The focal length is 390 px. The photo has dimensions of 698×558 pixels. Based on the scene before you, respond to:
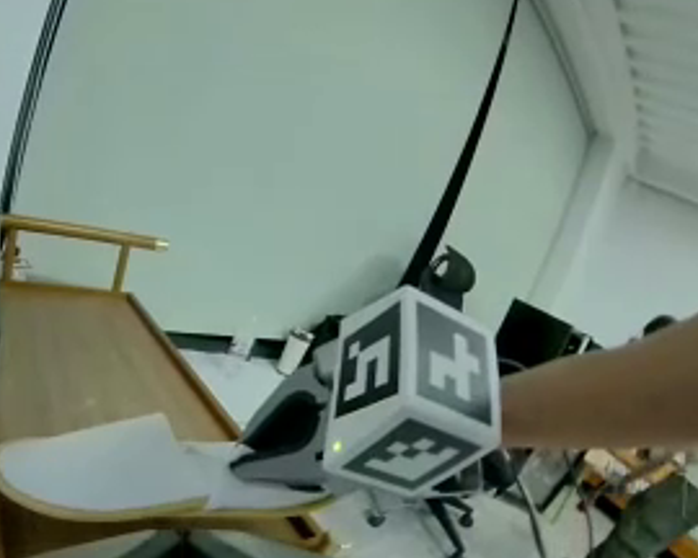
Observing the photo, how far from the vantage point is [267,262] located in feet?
4.405

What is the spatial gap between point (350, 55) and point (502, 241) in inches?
67.03

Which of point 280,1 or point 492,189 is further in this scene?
point 492,189

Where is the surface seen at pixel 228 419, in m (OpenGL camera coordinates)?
(-0.145, -0.183, -0.472)

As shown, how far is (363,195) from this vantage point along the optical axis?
159.2cm

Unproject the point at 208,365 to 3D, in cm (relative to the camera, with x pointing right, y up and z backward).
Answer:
(-47.4, -30.2, -129.0)

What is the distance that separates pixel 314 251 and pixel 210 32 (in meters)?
0.819

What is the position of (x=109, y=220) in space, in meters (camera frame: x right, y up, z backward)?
(-0.589, 0.170, -0.876)

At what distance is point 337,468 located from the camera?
191 millimetres

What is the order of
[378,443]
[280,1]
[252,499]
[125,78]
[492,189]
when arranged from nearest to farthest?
[378,443]
[252,499]
[125,78]
[280,1]
[492,189]

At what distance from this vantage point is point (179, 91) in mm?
919

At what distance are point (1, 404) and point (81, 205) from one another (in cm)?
67.8

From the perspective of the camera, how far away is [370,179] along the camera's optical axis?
1.592 metres

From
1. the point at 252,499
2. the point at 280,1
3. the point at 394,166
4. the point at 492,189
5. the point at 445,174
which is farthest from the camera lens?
the point at 492,189

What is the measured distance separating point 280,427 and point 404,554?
1.520 m

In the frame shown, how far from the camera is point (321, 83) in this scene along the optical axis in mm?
1260

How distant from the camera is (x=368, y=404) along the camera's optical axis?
188 millimetres

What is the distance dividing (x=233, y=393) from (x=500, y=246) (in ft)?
6.601

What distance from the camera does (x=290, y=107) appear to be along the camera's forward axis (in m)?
1.200

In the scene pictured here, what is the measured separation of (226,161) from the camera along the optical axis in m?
1.091

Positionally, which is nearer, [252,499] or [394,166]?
[252,499]

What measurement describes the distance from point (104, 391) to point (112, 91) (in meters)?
0.754

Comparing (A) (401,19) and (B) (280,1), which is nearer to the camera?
(B) (280,1)
